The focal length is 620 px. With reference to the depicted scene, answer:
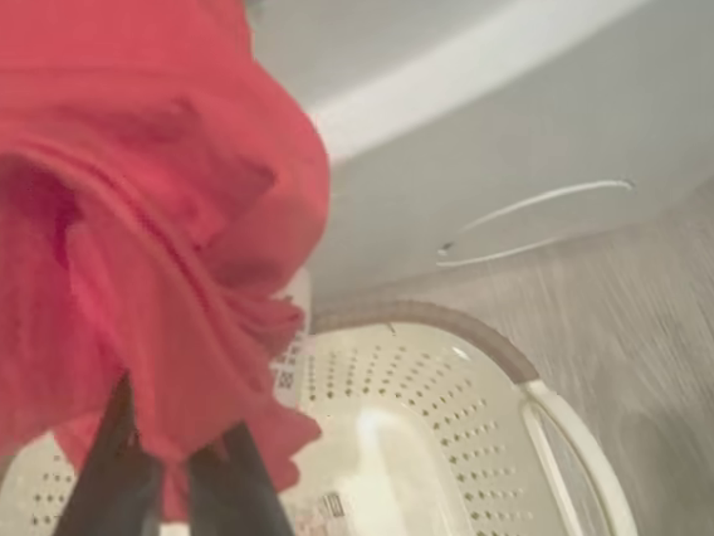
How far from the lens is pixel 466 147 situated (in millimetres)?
287

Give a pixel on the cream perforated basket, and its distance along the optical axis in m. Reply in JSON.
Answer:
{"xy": [458, 424], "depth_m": 0.401}

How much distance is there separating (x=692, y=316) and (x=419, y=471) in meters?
0.231

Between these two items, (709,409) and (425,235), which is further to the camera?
(709,409)

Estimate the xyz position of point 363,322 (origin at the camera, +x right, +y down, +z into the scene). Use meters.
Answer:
(0.003, 0.029, 0.336)

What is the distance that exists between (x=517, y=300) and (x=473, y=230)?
0.136 meters

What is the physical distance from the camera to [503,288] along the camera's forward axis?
20.47 inches

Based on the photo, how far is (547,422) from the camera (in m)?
0.324

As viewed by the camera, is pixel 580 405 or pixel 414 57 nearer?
pixel 414 57

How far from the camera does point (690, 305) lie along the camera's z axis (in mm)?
522

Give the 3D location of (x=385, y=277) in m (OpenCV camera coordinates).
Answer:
(0.018, 0.007, 0.445)

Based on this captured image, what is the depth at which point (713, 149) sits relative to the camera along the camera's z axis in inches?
15.36

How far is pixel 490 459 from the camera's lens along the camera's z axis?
380 mm

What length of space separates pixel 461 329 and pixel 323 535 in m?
0.205

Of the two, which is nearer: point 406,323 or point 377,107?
point 377,107

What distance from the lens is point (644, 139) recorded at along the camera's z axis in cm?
34.4

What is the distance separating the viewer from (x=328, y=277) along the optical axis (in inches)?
16.16

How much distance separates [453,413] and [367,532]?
0.119 m
